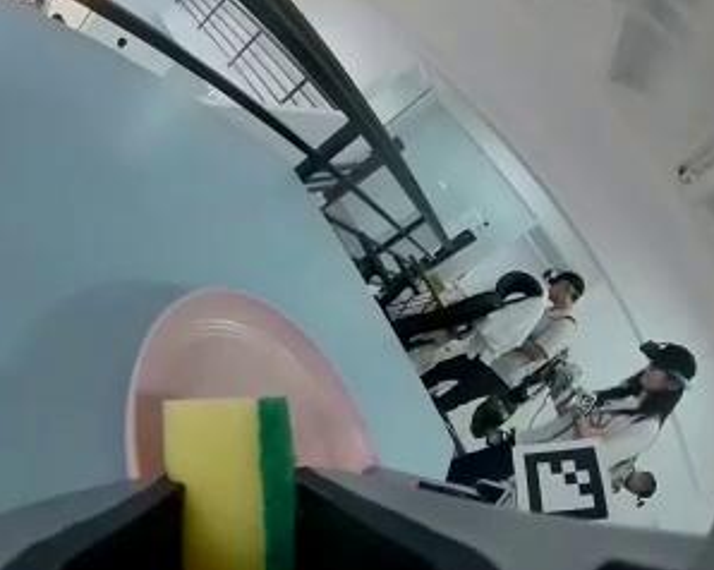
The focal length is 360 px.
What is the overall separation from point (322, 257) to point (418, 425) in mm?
347

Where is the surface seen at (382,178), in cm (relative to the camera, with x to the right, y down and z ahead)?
(38.6, -148.4, 515.8)

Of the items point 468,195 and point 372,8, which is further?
point 468,195

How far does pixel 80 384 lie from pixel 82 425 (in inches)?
0.92

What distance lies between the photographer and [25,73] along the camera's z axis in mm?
226

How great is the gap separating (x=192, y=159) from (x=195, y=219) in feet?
0.451

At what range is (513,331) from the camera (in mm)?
1471

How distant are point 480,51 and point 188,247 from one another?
4841mm

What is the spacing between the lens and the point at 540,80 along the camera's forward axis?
3838mm

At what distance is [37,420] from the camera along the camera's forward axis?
116 mm

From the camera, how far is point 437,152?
5.612 metres

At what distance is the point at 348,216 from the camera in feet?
17.089

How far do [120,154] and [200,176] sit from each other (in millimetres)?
135

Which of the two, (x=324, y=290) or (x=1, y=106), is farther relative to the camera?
(x=324, y=290)

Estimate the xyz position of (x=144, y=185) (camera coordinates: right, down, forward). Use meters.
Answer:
(-0.204, -0.103, 0.309)

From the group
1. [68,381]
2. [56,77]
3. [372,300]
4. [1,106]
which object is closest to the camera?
[68,381]

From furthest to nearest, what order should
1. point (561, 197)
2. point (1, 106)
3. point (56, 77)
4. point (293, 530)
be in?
point (561, 197), point (56, 77), point (1, 106), point (293, 530)

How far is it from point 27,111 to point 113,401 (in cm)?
27.0

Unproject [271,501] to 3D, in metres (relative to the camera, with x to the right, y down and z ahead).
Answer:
(-0.021, 0.063, 0.093)

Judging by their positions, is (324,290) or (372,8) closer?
(324,290)

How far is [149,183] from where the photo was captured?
318mm

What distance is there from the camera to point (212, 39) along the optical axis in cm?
534.3

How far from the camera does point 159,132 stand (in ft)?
1.313
